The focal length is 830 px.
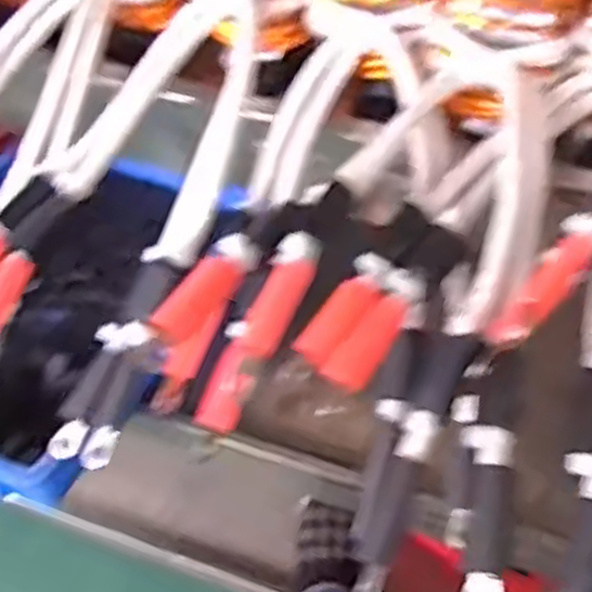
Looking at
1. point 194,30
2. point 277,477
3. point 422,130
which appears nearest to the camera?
point 422,130

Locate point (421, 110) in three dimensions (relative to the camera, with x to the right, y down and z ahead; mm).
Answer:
(54, -78, 347)

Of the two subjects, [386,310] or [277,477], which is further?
[277,477]

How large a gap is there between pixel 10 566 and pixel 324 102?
3.578 ft

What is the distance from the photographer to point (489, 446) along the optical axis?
0.866 feet

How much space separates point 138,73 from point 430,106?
144mm

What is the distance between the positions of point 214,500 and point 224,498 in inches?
0.60

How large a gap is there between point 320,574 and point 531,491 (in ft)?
1.229

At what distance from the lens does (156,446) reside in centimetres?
114.6

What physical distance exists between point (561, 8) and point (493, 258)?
14.8cm

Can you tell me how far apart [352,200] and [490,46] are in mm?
119

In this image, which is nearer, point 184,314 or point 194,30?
point 184,314

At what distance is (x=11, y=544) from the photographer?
4.176ft

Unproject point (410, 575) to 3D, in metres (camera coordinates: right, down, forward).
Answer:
(0.134, 0.324, 0.948)

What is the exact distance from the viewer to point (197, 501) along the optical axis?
3.738 ft

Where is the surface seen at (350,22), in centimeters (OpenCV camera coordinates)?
(2.7, -13.1, 39.8)

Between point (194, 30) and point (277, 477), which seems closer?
point (194, 30)

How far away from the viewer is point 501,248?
0.291 meters

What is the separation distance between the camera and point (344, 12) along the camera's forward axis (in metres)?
0.400

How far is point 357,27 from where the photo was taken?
39.6cm

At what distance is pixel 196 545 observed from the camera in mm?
1138

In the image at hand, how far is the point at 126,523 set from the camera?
3.743 ft

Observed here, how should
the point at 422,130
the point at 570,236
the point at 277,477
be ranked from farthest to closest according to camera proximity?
the point at 277,477 > the point at 422,130 > the point at 570,236
